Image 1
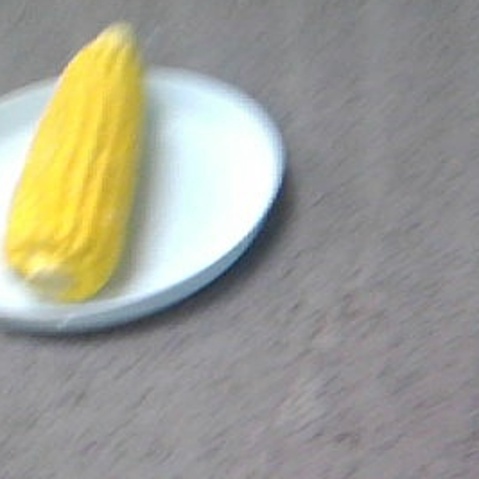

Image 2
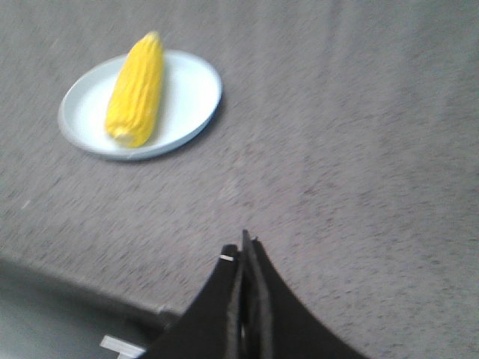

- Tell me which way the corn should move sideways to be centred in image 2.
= right
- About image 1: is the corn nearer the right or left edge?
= left
